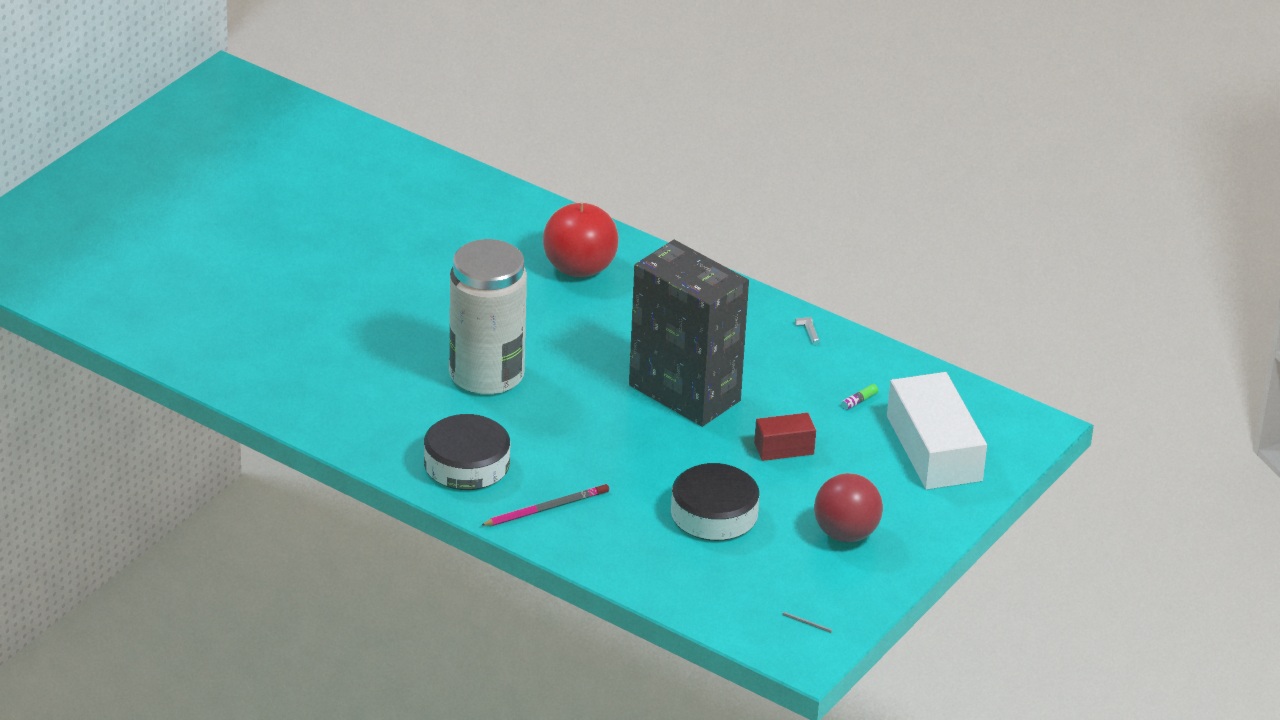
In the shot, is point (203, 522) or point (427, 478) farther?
point (203, 522)

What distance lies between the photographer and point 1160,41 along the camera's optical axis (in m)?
5.640

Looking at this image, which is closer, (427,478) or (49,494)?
(427,478)

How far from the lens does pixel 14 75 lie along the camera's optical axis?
13.297 feet

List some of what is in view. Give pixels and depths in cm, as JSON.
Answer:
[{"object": "hex key", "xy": [809, 327], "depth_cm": 396.9}]

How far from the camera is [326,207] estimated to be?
412.0 centimetres

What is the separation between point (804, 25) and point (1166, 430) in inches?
40.87

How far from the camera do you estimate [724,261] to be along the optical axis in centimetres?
515.5

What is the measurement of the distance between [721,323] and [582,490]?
0.216 meters

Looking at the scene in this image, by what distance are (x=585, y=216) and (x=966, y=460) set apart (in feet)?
1.674

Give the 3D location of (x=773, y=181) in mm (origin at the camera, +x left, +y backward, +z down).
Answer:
(-186, -5311, -248)

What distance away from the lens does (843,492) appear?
3.666 m

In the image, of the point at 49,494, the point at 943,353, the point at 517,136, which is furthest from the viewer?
the point at 517,136

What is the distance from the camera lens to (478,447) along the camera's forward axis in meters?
3.744

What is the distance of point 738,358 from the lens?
3.835 m

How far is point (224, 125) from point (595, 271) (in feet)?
1.643

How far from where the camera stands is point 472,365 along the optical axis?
3.842 m

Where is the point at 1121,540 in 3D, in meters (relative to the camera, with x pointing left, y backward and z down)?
(-0.595, -4.716, 0.223)
